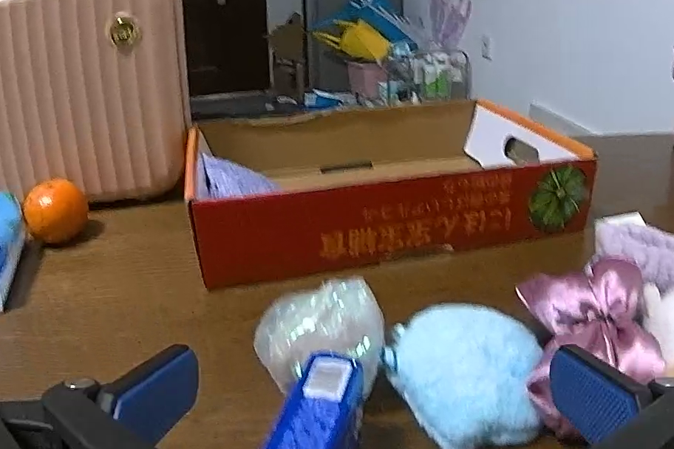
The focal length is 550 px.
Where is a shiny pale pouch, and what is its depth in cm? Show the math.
Pixel: (320, 326)
Endpoints: (254, 333), (385, 338)
Size in pixels = sqrt((385 - 254)^2 + (338 - 333)^2) = 131 px
Real size ≈ 6.5 cm
Depth = focal length * real size / size in pixels = 550 * 6.5 / 131 = 27.3 cm
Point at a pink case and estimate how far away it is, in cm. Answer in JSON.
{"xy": [46, 83], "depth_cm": 44.3}
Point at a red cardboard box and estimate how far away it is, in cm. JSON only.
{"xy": [394, 216], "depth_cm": 39.2}
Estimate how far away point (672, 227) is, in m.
0.46
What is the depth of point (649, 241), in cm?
33.8
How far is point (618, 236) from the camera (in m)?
0.34
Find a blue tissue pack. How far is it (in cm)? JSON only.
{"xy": [312, 422], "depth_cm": 19.4}
